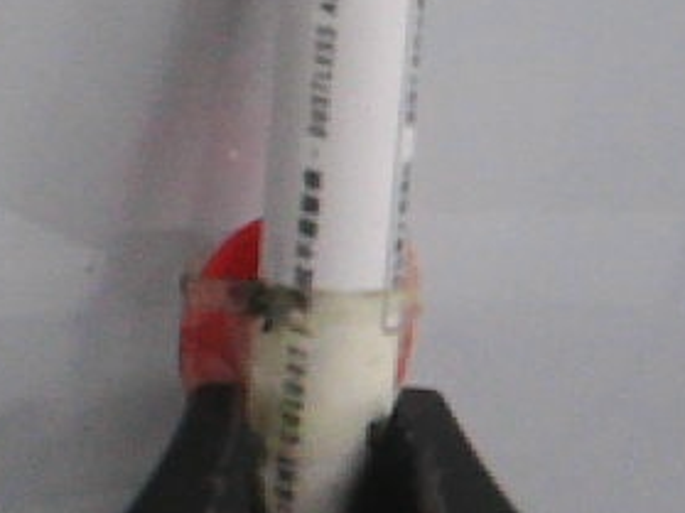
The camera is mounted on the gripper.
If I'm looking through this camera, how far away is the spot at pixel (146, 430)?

16.4 cm

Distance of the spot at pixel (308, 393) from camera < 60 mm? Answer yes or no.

No

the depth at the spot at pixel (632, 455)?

19.9 cm

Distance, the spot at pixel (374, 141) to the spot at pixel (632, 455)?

10.4 cm

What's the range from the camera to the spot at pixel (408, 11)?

11.5 cm

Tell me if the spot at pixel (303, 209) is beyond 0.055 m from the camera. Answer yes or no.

Yes

